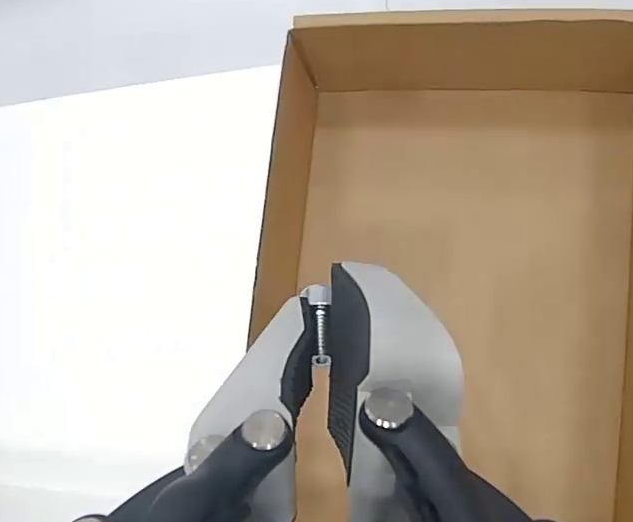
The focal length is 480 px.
The small silver screw at (x=318, y=333) and the spot at pixel (x=247, y=218) are 23.8 cm apart.
The photo places the small silver screw at (x=318, y=333) at a depth of 12.3 cm.
Relative to the camera, the spot at pixel (x=604, y=305) sits at a depth of 27.8 cm.
The camera sees the spot at pixel (x=172, y=20) at a depth of 112.6 cm.
The range from the camera to the spot at pixel (x=107, y=266) is 37.1 cm.
